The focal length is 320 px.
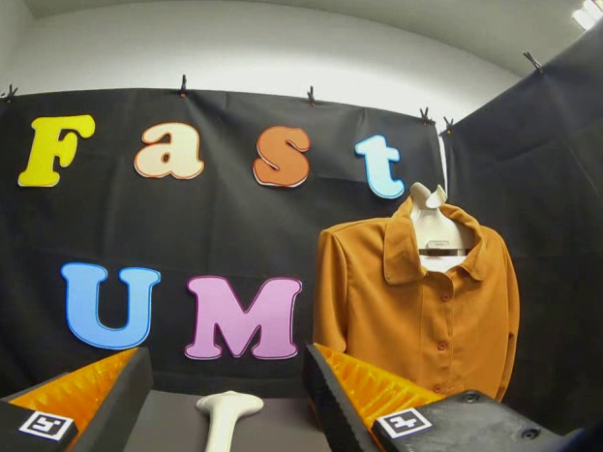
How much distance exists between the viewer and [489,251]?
21.57 inches

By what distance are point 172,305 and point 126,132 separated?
70.6 centimetres

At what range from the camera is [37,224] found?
2.521ft

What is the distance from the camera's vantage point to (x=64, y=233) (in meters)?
0.798

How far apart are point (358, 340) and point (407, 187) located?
36.84 inches

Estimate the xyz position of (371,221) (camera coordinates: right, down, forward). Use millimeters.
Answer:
(121, -9, 536)

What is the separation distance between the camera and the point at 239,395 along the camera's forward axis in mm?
447

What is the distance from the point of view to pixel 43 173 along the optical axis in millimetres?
803

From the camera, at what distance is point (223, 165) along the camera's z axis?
101.7 centimetres

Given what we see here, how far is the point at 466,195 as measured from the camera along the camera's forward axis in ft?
4.215

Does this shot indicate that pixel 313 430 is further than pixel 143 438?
Yes

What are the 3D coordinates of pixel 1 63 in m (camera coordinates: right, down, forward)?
(-1.884, -1.268, 1.082)

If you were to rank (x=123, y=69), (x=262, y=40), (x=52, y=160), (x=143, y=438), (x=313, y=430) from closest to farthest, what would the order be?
1. (x=143, y=438)
2. (x=313, y=430)
3. (x=52, y=160)
4. (x=123, y=69)
5. (x=262, y=40)

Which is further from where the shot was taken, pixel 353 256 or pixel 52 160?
pixel 52 160

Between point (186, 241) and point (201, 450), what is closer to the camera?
point (201, 450)

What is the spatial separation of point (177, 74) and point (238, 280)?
122.7 centimetres

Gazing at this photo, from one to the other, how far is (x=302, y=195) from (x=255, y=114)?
0.402m

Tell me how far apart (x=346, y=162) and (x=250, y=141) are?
1.201ft

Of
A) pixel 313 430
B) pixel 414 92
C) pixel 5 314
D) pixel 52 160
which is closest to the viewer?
pixel 313 430

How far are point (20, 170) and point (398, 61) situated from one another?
222.9 cm

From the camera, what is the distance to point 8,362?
2.042ft

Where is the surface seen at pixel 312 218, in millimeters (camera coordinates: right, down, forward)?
(37, -29, 1057)

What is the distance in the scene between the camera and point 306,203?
106.5cm
